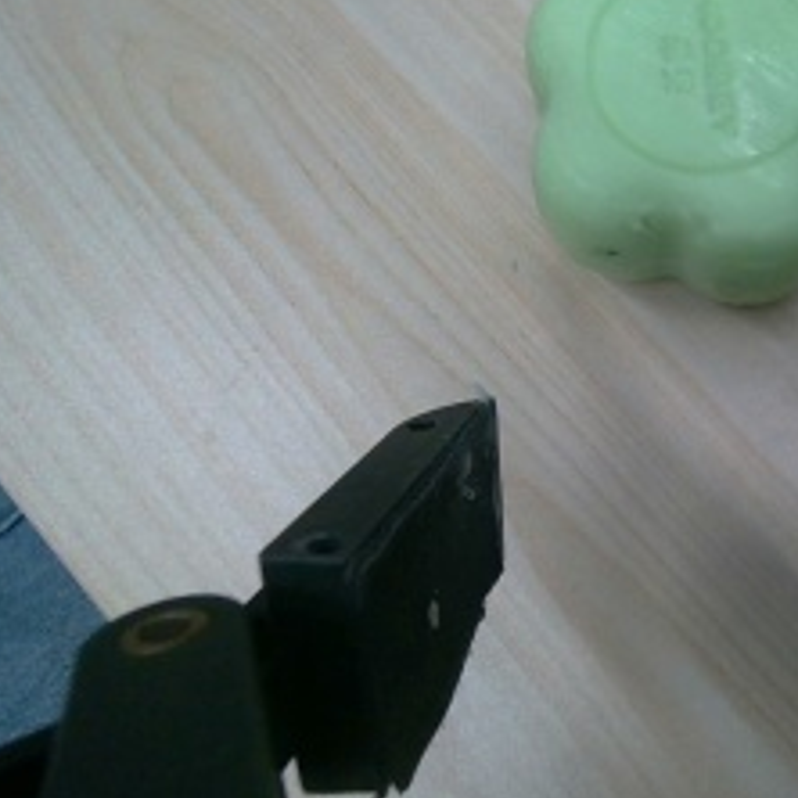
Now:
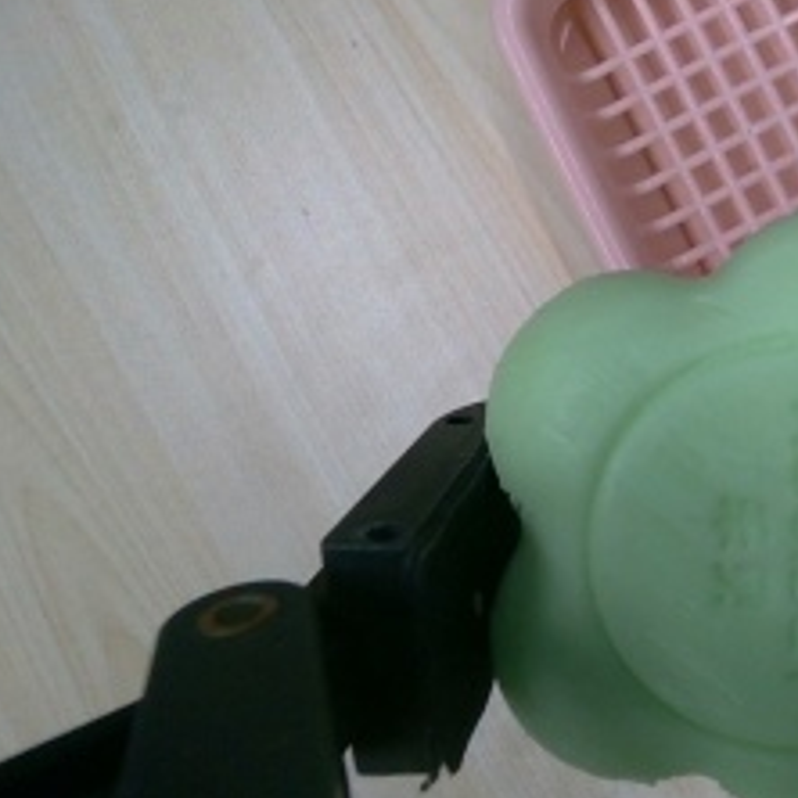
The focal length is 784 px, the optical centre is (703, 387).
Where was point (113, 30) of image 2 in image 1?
out of view
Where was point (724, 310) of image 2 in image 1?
moved
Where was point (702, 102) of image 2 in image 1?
out of view
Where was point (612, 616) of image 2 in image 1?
moved
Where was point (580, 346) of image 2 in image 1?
moved
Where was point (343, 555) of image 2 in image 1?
on the gripper
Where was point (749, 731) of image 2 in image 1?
moved
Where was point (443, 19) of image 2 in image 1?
out of view
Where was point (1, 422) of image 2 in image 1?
out of view
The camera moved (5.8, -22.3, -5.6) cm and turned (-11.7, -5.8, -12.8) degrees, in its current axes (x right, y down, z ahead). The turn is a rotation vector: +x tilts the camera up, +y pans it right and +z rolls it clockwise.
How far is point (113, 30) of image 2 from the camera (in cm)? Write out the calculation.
In image 1: out of view, so can't triangulate
Depth by eye ≈ 20.8 cm
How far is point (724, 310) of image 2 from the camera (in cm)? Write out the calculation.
In image 1: it moved, so can't triangulate
Depth by eye ≈ 7.2 cm
